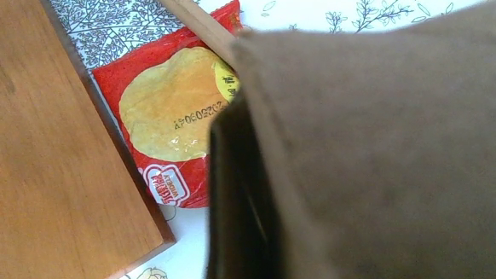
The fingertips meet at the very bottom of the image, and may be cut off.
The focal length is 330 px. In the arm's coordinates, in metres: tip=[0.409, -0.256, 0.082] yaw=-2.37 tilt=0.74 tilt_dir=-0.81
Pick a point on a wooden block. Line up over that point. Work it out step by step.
Wooden block: pixel (60, 160)
Going straight down, the gripper lands at: (279, 266)
Gap right in the image ≈ -0.098 m
Gap up in the image ≈ 0.045 m
Image right, in the arm's axes = (cos(yaw), sin(yaw)) = (cos(-2.37), sin(-2.37)) = (-0.717, -0.697)
Image up, in the arm's axes = (-sin(yaw), cos(yaw)) = (0.697, -0.717)
Move = gap right × image right + gap up × image up = -0.098 × (-0.717, -0.697) + 0.045 × (0.697, -0.717) = (0.102, 0.036) m
New position = tip + move = (0.409, -0.256) + (0.102, 0.036) = (0.511, -0.220) m
Distance to move = √(0.102² + 0.036²) = 0.108 m
Already lined up (within 0.02 m)? 0.108 ≥ 0.02, so no
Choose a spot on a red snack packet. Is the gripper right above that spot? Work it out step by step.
Red snack packet: pixel (170, 118)
Going straight down, the gripper lands at: (279, 266)
Gap right in the image ≈ -0.047 m
Gap up in the image ≈ 0.062 m
Image right, in the arm's axes = (cos(yaw), sin(yaw)) = (cos(-2.37), sin(-2.37)) = (-0.717, -0.697)
Image up, in the arm's axes = (-sin(yaw), cos(yaw)) = (0.697, -0.717)
Move = gap right × image right + gap up × image up = -0.047 × (-0.717, -0.697) + 0.062 × (0.697, -0.717) = (0.077, -0.012) m
New position = tip + move = (0.409, -0.256) + (0.077, -0.012) = (0.486, -0.268) m
Distance to move = √(0.077² + (-0.012)²) = 0.078 m
Lined up (within 0.02 m)? 0.078 ≥ 0.02, so no
